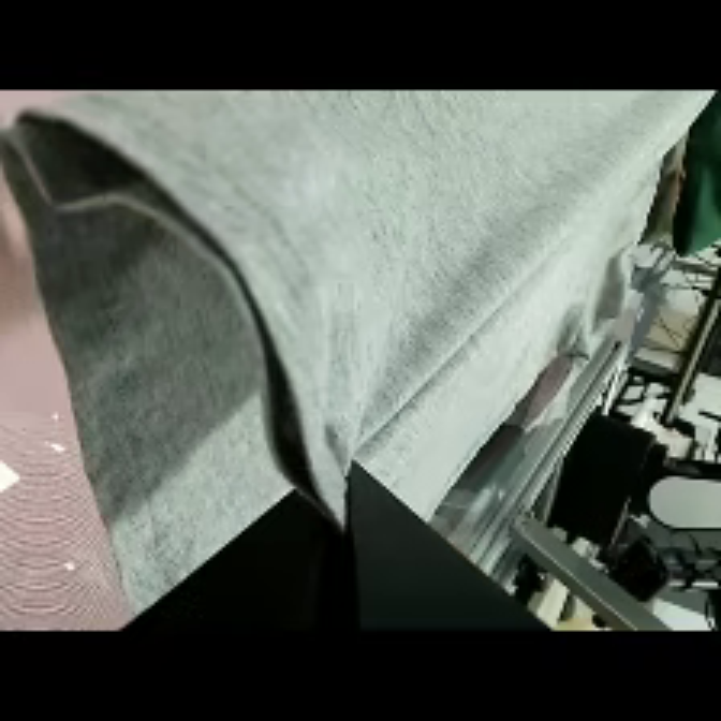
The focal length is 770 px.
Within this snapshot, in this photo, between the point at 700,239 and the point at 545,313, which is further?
the point at 700,239

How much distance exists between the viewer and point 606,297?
2.296 ft

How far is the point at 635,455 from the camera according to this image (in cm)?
78.7

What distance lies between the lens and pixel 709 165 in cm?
83.3

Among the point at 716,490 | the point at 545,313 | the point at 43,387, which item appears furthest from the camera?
the point at 716,490

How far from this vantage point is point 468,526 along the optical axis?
23.61 inches

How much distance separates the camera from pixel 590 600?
0.637m

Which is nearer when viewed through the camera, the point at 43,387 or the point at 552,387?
the point at 43,387

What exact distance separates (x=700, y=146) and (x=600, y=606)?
0.497 meters

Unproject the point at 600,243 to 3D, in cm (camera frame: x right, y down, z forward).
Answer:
(21.1, -10.4, 61.8)

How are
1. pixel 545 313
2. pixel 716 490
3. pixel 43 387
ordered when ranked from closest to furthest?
1. pixel 43 387
2. pixel 545 313
3. pixel 716 490

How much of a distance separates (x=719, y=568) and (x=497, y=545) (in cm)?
25.3

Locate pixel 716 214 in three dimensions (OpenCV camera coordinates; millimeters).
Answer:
(438, -183, 890)

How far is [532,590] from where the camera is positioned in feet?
2.870

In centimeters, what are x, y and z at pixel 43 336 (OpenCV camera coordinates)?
(-6.7, -0.8, 17.8)

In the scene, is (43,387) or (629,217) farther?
(629,217)

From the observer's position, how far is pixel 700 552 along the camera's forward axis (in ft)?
2.533

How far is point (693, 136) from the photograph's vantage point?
0.807 m

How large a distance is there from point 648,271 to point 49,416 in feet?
3.000

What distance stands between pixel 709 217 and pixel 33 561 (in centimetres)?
88.6

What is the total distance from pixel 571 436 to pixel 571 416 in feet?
0.101

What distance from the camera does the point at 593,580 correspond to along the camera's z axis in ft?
2.135

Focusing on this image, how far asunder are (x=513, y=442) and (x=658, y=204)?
406 mm
